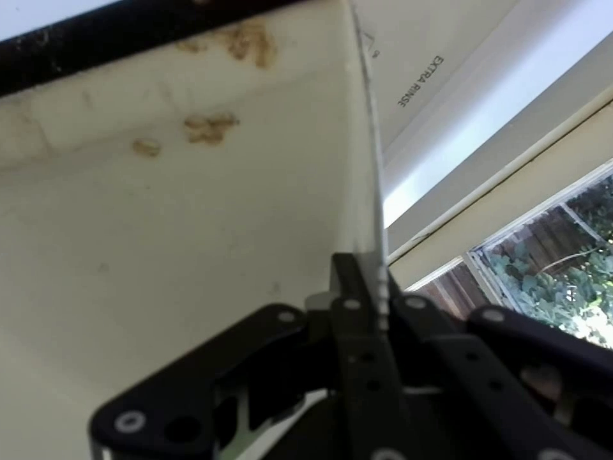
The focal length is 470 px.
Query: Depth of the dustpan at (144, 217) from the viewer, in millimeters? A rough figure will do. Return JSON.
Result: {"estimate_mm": 201}
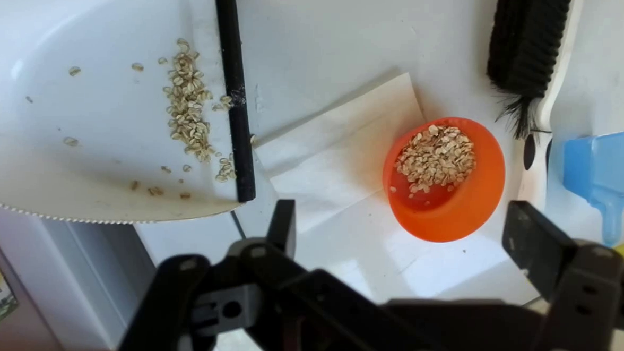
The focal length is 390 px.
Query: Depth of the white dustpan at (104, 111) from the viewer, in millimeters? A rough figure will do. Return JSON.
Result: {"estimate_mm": 341}
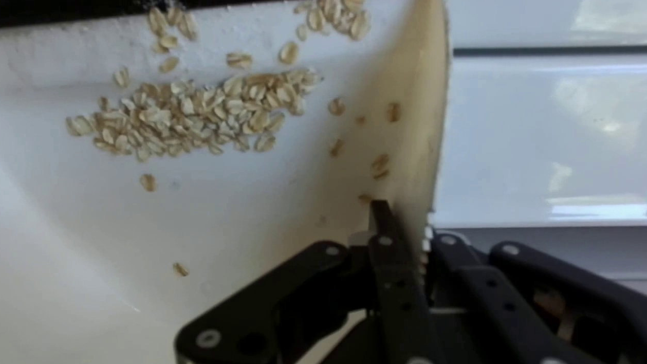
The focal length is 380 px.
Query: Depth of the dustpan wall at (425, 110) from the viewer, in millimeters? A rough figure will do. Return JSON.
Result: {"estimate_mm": 160}
